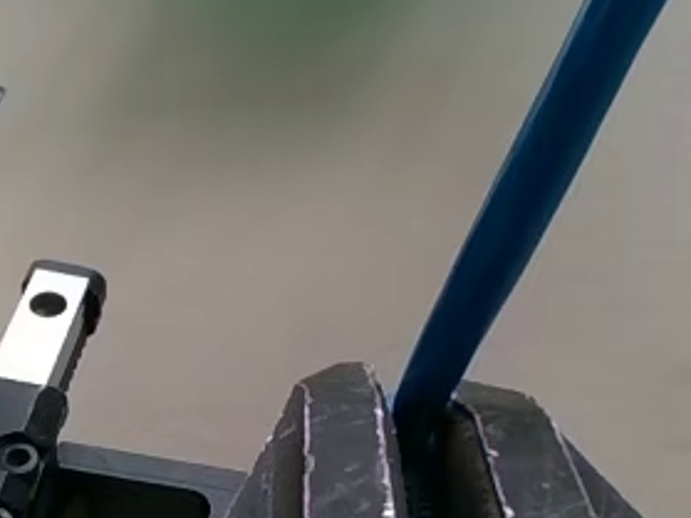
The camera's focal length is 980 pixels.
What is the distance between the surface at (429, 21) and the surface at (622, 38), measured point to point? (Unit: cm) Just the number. 15.2
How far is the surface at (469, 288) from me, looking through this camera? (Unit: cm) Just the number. 8.2
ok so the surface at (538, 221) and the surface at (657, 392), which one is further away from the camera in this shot surface at (657, 392)
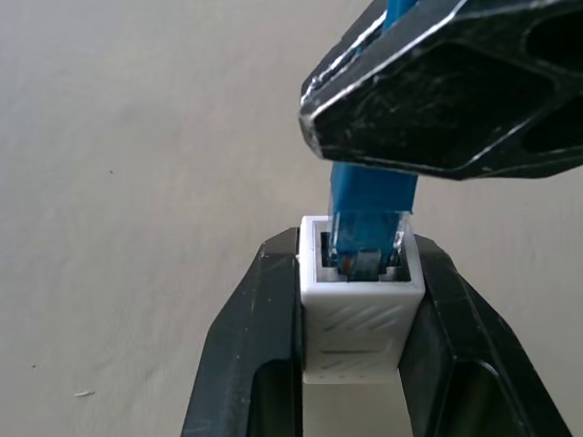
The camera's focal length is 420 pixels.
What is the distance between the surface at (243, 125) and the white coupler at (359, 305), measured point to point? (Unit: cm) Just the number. 7.1
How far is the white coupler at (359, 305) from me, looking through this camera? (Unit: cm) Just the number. 7.0
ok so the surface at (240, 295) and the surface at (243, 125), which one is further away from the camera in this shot surface at (243, 125)
